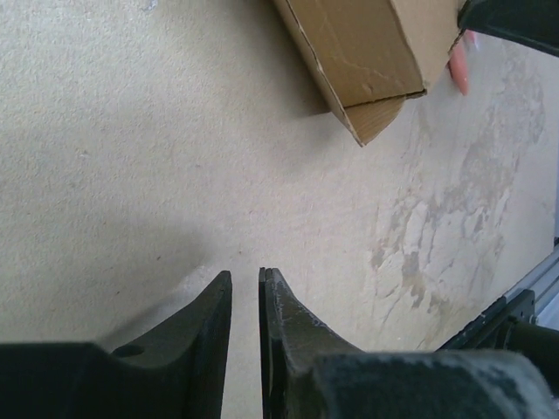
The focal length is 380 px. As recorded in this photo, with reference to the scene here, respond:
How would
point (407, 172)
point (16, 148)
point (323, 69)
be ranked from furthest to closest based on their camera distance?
point (407, 172) > point (323, 69) > point (16, 148)

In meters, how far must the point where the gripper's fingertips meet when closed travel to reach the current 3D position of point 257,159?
0.058

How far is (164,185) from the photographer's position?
5.82 inches

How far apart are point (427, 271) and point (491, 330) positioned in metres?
0.146

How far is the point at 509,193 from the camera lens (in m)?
0.414

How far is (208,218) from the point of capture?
6.40 inches

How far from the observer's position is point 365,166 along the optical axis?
235 mm

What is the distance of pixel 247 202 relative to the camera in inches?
6.94

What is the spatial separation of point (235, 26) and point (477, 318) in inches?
14.20

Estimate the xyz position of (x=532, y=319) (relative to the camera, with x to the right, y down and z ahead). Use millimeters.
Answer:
(308, 133, 458)

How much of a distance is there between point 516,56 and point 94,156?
1.434 feet

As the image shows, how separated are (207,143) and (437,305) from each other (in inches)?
9.91

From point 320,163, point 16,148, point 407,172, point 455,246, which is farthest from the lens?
point 455,246

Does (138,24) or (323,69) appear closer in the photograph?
(138,24)

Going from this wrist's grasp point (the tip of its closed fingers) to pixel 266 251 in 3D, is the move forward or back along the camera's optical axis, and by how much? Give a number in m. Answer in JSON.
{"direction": "forward", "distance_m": 0.039}

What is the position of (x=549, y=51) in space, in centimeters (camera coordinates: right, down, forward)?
(13.6, -7.9, 19.0)

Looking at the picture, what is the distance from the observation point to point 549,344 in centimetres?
35.4

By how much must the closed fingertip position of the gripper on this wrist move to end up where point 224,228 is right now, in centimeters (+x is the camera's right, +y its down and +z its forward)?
(-1.3, -1.7, 2.1)

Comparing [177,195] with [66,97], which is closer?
[66,97]

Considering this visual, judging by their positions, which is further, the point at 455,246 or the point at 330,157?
the point at 455,246

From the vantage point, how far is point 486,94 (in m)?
0.353

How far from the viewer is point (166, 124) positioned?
0.482ft

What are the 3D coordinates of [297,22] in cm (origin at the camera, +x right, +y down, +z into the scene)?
(0.8, -8.3, 16.7)

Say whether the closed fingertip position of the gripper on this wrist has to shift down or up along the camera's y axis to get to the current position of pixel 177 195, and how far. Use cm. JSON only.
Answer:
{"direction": "up", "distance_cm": 3.1}

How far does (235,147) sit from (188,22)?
0.054 metres

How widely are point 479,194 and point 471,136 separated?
0.058 m

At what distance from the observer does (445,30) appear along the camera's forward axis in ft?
0.594
